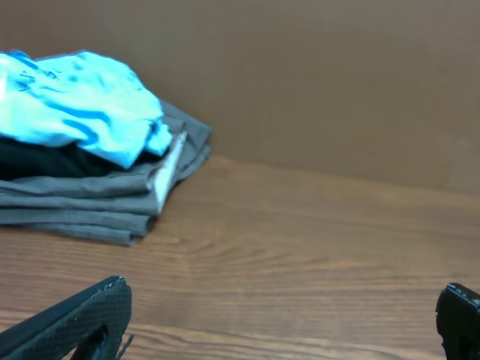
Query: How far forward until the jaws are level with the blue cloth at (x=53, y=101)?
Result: 0.304 metres
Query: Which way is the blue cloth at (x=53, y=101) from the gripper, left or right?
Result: Left
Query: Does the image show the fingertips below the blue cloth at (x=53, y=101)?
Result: Yes
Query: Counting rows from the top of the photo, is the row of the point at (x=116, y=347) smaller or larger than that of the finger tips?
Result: Larger
